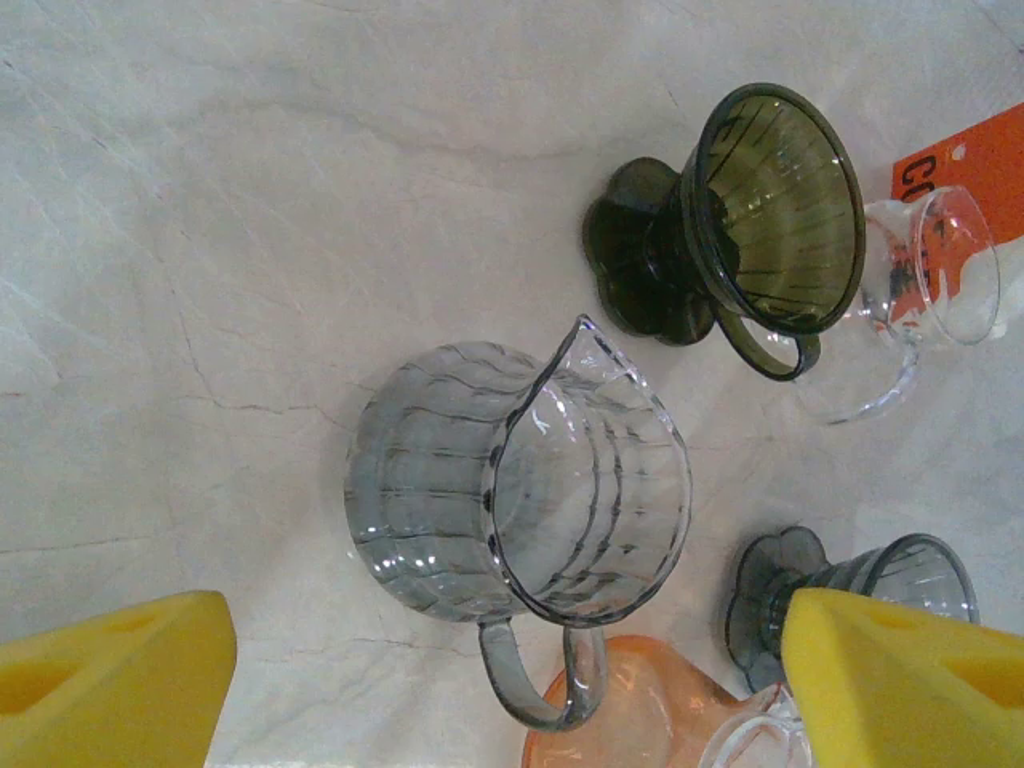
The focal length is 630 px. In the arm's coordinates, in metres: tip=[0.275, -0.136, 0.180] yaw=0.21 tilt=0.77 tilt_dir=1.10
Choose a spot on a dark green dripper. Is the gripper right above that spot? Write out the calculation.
Dark green dripper: pixel (768, 216)
Where the gripper would land: (275, 527)
Error right in the image ~ 0.210 m
Error up in the image ~ 0.140 m
Image right, in the arm's axes = (cos(yaw), sin(yaw)) = (cos(0.21), sin(0.21)) = (0.978, 0.208)
Image up, in the arm's axes = (-sin(yaw), cos(yaw)) = (-0.208, 0.978)
Move = error right * image right + error up * image up = 0.210 * (0.978, 0.208) + 0.140 * (-0.208, 0.978) = (0.176, 0.181) m
New position = tip + move = (0.275, -0.136) + (0.176, 0.181) = (0.451, 0.045) m
Length of the move = sqrt(0.176**2 + 0.181**2) = 0.252 m
Lined up (within 0.02 m)? 0.252 >= 0.02, so no
